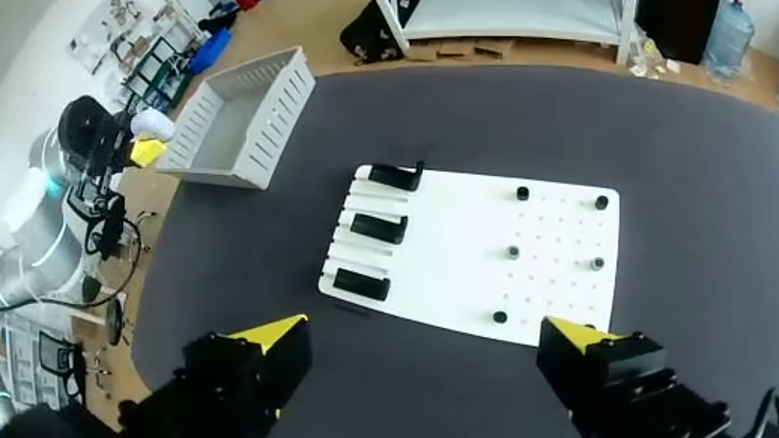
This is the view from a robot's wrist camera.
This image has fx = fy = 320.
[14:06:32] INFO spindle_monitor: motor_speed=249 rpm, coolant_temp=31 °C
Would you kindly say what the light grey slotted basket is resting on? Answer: The light grey slotted basket is on the dark grey table.
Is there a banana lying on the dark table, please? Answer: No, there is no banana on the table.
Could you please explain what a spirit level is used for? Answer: A spirit level is used to check whether a surface is perfectly horizontal or vertical.
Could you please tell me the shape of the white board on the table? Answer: Rectangular with rounded corners
Hey, how wide's the board near (475, 288)? Answer: About 16 cm, judging by the image.
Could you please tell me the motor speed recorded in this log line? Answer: The motor speed recorded is 249 rpm.
From where this photo was taken, how far away is the board near (475, 288)? Answer: About 29 cm.
